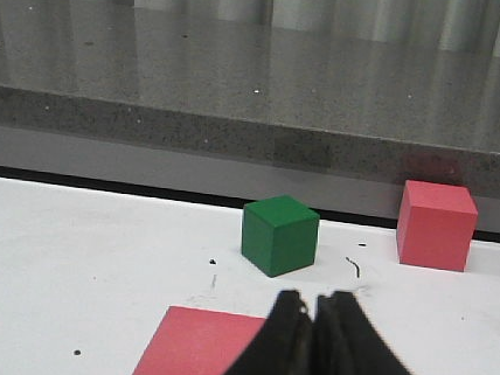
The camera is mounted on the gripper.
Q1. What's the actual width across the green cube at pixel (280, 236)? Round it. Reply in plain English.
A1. About 6 centimetres across.

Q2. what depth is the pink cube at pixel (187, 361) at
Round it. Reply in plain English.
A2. Looks like 29 centimetres.

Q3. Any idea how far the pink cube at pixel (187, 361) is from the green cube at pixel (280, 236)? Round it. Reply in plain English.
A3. Estimated: 19 centimetres.

